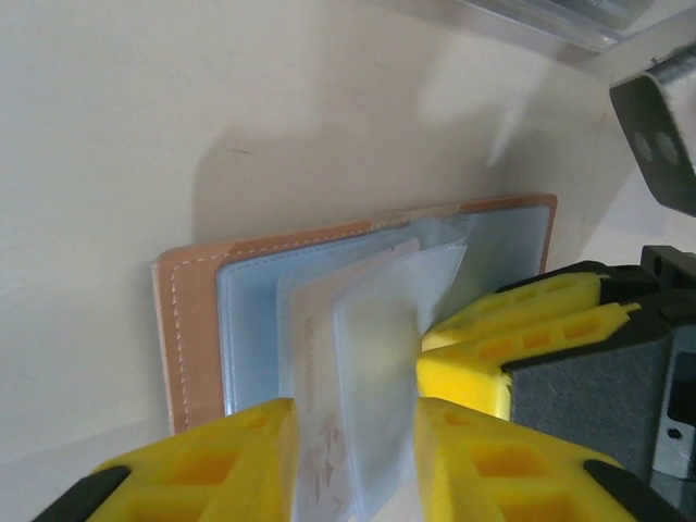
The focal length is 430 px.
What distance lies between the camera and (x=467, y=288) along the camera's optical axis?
0.526 feet

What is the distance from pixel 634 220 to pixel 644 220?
0.01 meters

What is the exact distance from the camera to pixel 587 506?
5.4cm

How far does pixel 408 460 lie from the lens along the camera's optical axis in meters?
0.16

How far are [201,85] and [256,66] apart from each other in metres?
0.01

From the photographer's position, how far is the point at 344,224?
4.72 inches

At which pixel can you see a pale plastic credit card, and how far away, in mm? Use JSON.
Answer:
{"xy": [310, 382], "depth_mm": 118}

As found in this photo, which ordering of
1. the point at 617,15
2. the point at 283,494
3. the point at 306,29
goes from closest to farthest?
the point at 283,494
the point at 306,29
the point at 617,15

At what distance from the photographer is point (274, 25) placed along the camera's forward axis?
3.78 inches

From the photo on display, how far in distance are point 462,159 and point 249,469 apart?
117mm

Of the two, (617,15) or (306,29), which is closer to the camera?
(306,29)

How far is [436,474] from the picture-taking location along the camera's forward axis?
2.86 inches

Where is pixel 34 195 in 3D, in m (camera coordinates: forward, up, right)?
(0.079, 0.012, -0.059)

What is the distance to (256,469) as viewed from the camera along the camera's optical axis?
0.208 ft

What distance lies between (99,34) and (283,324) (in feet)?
0.23

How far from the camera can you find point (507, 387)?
11.0 cm

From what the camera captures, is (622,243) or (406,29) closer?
(406,29)

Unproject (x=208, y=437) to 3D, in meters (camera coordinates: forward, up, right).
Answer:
(0.073, -0.030, -0.024)
